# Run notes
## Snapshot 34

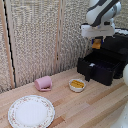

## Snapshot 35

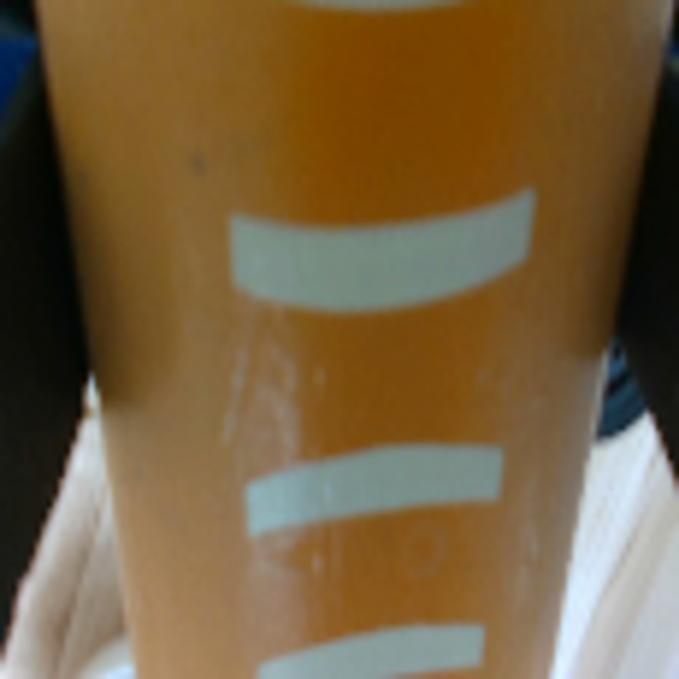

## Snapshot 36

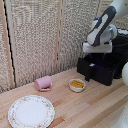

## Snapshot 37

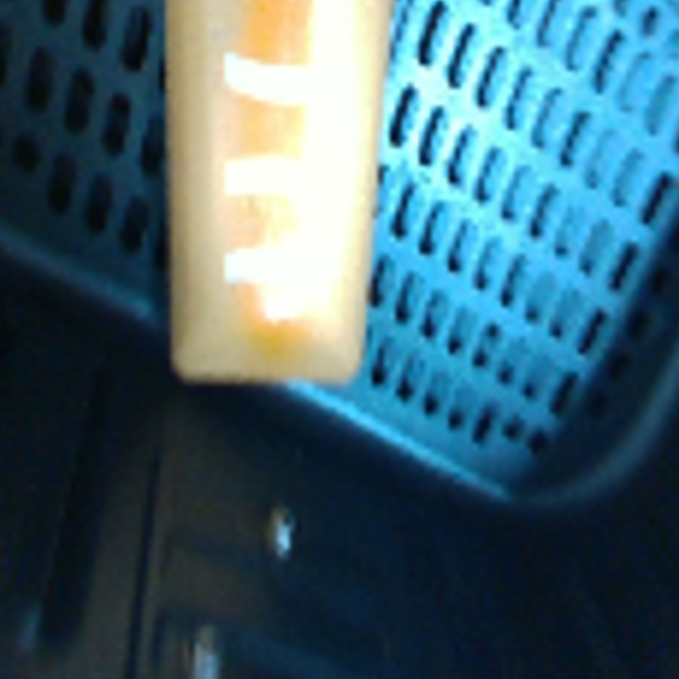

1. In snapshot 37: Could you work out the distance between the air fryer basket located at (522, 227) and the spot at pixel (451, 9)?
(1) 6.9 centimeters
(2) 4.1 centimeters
(1) 6.9 centimeters
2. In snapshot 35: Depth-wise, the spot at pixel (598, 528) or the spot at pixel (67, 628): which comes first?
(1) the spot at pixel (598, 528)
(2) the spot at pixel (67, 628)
(2) the spot at pixel (67, 628)
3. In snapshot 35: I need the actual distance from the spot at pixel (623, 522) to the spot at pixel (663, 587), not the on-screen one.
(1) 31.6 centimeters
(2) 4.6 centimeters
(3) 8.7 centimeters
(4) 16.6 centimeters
(2) 4.6 centimeters
